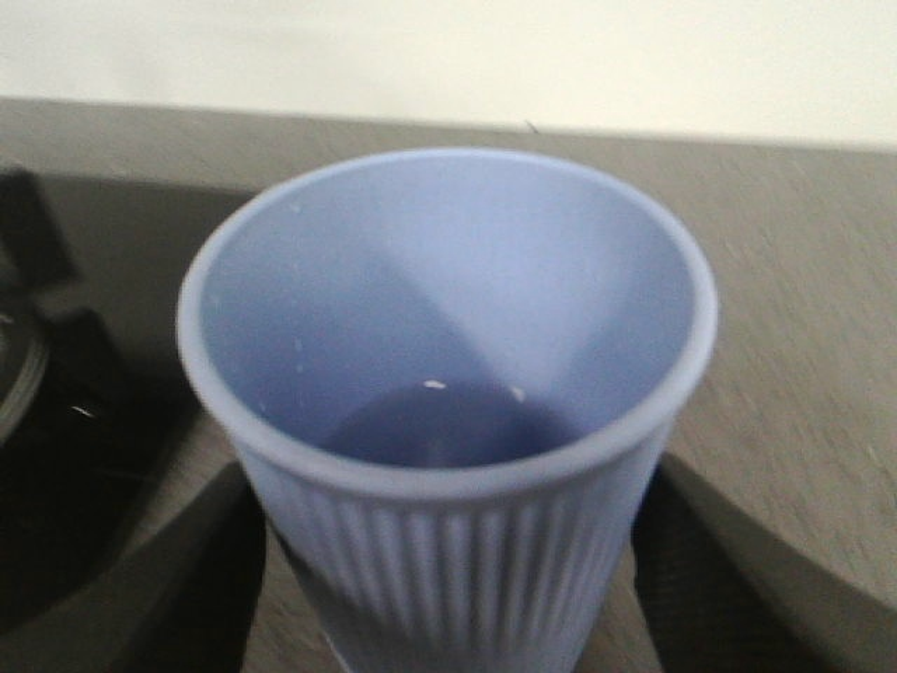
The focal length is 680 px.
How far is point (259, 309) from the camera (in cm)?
13.5
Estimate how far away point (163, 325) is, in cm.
29.0
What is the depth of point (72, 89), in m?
0.461
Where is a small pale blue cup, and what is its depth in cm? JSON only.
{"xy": [446, 349], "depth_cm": 17.3}
